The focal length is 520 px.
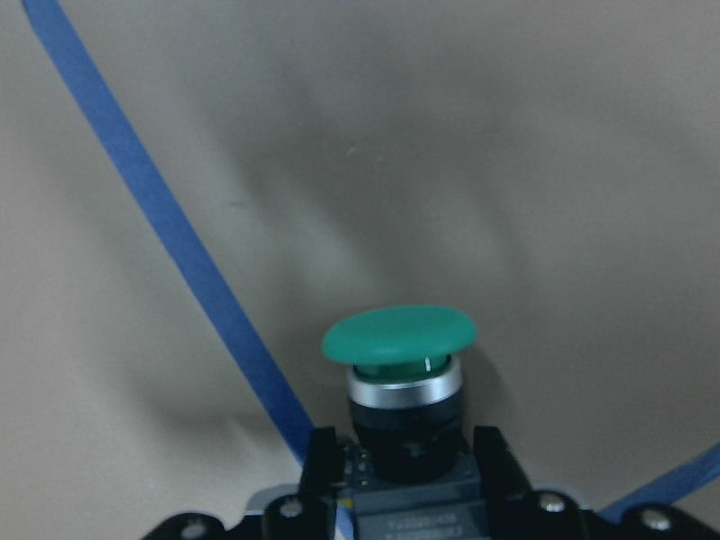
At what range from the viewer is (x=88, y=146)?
15.9 cm

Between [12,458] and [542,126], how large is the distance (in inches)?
7.89

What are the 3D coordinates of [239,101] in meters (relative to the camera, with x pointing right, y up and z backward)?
(-0.038, 0.051, -0.159)

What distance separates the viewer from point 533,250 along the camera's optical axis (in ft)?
0.542

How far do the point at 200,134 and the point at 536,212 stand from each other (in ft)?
0.350

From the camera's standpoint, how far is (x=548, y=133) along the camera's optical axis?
0.161 metres

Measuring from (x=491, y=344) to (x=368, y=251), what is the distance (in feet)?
0.165

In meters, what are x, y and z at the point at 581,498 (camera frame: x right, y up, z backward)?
(0.073, -0.078, -0.176)

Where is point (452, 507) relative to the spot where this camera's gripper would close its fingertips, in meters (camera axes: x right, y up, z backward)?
(0.010, 0.000, 0.033)

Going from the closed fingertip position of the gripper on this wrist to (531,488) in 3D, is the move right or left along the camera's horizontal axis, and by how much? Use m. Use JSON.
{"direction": "right", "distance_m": 0.026}

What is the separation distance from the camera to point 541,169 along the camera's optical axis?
0.162 meters

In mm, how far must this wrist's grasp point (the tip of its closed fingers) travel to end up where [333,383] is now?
32

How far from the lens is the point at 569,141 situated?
6.34 inches

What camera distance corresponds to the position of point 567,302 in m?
0.167

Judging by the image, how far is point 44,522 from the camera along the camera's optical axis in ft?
0.567

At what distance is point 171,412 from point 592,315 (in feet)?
0.459

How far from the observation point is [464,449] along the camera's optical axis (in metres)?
0.146

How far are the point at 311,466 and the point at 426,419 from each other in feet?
0.107

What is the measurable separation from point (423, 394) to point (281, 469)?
63 mm

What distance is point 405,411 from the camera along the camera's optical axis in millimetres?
138

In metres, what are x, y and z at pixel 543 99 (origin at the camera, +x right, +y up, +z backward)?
(0.055, 0.052, -0.159)
